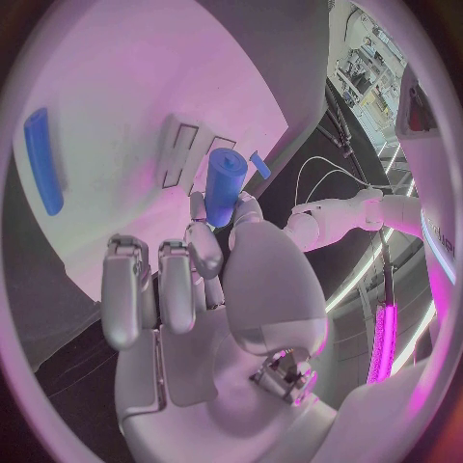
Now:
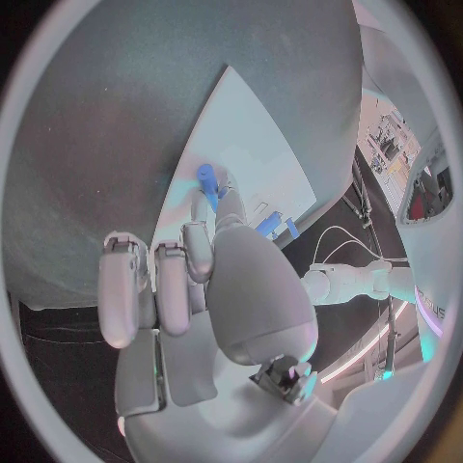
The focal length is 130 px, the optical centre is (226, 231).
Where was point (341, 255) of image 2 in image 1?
[325, 187]
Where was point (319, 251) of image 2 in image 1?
[300, 188]
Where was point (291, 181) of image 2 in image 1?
[239, 88]
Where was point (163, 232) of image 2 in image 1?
[62, 241]
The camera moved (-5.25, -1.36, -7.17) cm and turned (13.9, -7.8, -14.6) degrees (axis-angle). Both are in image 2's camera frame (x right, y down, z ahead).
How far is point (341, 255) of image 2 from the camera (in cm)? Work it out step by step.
Match in image 1: (325, 187)
Lens distortion: too large to triangulate
Depth ≈ 55.8 cm
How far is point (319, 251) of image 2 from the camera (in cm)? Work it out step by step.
Match in image 1: (300, 188)
Lens distortion: too large to triangulate
Depth ≈ 62.2 cm
